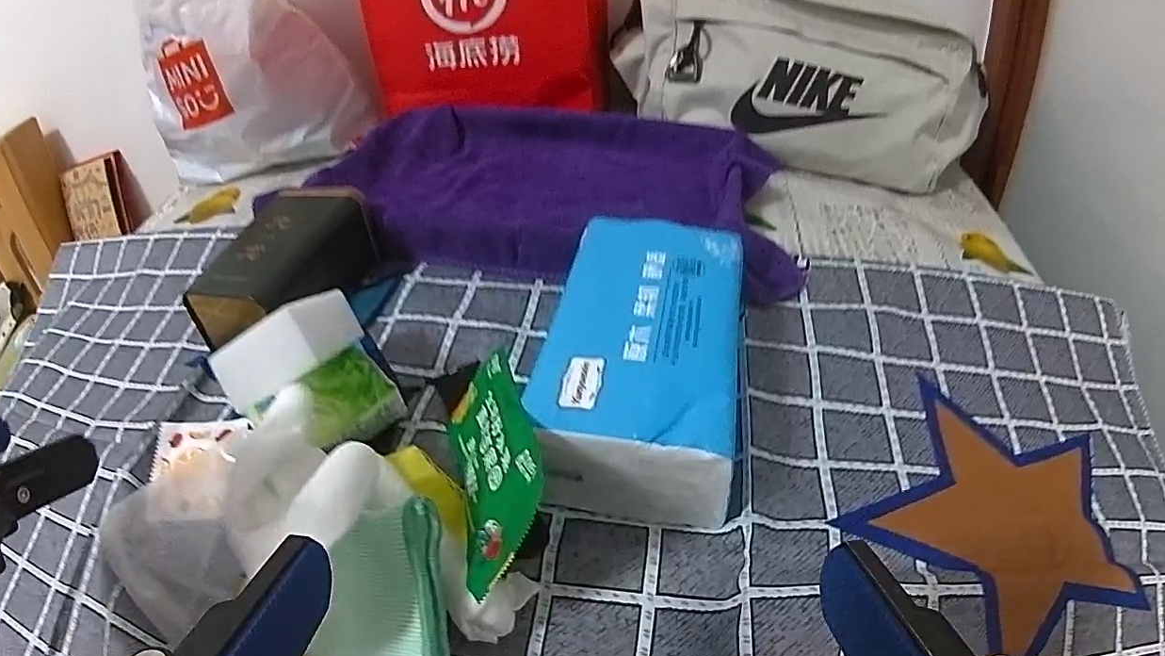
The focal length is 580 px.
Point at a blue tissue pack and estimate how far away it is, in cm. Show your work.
Location: (628, 395)
Edges: (536, 363), (736, 377)
Span in the image = √((736 - 536)² + (377 - 363)²) = 200 px
Physical span ≈ 8.4 cm
Depth = focal length × physical span / span in the image = 580 × 8.4 / 200 = 24.4 cm
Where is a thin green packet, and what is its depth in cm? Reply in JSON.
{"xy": [493, 438], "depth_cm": 23.4}
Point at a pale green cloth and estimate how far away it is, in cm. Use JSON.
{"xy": [382, 630], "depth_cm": 17.9}
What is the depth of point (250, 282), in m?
0.29
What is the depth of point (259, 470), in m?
0.18
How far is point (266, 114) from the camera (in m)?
0.47
